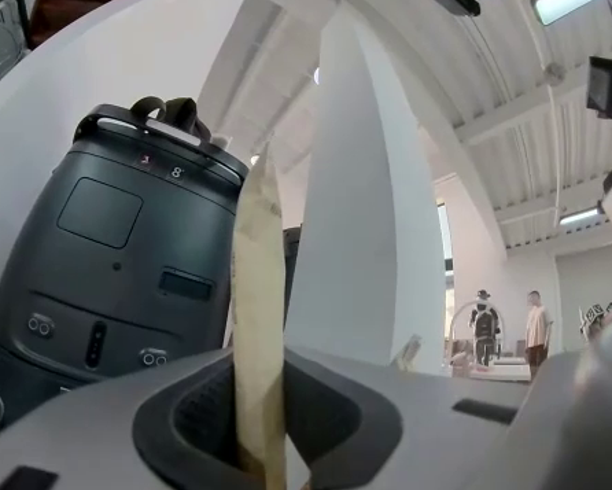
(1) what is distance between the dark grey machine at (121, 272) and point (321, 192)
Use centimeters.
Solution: The 3D distance between the dark grey machine at (121, 272) and point (321, 192) comes to 45.2 cm.
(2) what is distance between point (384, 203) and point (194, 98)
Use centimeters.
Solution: The 3D distance between point (384, 203) and point (194, 98) comes to 277.9 cm.
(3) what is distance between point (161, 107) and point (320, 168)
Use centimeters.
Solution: The 3D distance between point (161, 107) and point (320, 168) comes to 39.0 cm.
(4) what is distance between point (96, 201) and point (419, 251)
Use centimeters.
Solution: The 3D distance between point (96, 201) and point (419, 251) comes to 59.4 cm.
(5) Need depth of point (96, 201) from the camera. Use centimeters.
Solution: Looking through the camera, point (96, 201) is about 27.8 cm away.
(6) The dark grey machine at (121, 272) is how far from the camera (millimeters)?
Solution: Measured from the camera, the dark grey machine at (121, 272) is 291 mm away.
